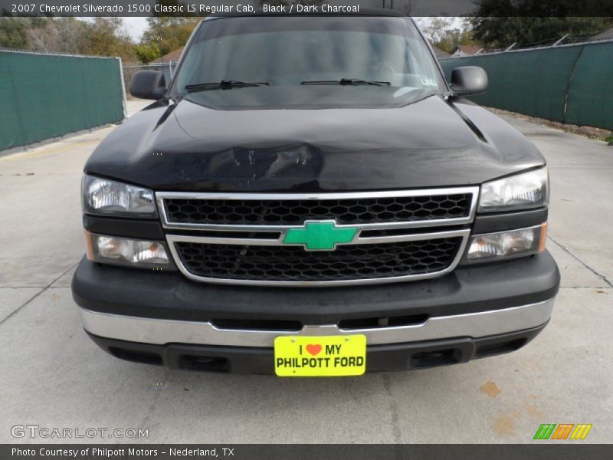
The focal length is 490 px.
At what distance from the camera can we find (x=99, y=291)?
195cm

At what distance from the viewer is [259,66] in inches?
122

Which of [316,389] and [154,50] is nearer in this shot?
[316,389]

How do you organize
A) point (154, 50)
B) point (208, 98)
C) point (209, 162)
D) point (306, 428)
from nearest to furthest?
point (209, 162) → point (306, 428) → point (208, 98) → point (154, 50)

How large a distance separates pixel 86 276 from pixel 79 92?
1252 centimetres

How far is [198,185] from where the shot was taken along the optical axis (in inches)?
72.8

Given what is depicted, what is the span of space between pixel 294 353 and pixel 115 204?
0.93 meters

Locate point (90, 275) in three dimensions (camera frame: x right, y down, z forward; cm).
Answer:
(-90, 19, 203)

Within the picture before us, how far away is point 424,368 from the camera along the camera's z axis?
2.00m

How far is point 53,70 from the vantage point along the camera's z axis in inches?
452

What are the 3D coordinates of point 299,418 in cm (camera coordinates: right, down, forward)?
(-3, 88, 228)

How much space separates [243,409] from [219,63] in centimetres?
215

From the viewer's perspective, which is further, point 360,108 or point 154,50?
point 154,50

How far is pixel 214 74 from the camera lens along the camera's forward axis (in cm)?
314

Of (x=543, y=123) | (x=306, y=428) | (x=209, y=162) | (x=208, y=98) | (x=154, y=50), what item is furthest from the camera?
(x=154, y=50)

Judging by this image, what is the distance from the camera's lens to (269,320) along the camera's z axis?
187 cm

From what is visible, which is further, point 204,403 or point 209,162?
point 204,403

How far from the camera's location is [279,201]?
1.83m

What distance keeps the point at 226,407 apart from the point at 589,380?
185 centimetres

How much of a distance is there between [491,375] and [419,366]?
2.67ft

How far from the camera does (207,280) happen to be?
1.93 meters

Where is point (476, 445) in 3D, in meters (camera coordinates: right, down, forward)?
(0.74, 0.93, 2.12)

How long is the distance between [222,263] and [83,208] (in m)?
0.66
